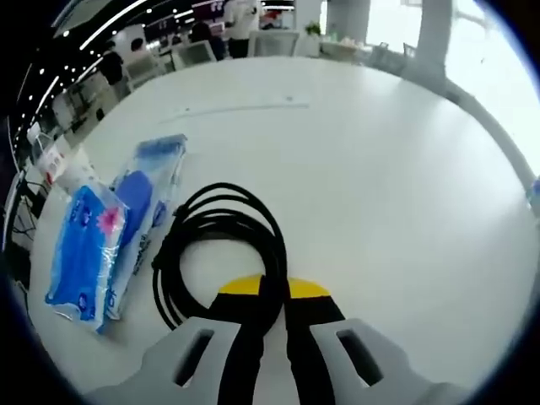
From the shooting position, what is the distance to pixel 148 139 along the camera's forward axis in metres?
0.239

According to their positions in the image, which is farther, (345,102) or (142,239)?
(345,102)

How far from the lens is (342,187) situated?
16.7 centimetres

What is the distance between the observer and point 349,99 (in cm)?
30.4

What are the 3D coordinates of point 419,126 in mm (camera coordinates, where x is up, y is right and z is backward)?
(157, 315, -265)

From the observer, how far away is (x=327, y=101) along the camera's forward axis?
28.8 cm

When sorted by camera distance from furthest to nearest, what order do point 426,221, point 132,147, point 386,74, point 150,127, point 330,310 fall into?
point 386,74 > point 150,127 > point 132,147 > point 426,221 > point 330,310

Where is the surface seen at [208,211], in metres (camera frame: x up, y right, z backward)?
(-0.010, -0.053, -0.140)

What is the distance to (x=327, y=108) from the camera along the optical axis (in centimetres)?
26.9

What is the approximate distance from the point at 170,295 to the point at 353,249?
0.147 meters

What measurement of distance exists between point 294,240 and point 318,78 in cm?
43.9

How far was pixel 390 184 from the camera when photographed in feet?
0.555

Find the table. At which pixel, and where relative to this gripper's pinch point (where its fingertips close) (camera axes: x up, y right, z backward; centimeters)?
[363, 152], offset (11.4, 10.2, -7.3)

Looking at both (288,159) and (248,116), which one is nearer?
(288,159)

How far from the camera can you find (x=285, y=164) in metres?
0.187

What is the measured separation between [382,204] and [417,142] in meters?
0.190

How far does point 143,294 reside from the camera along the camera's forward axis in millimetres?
106

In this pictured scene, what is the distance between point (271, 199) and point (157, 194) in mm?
115

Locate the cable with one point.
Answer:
[221, 222]
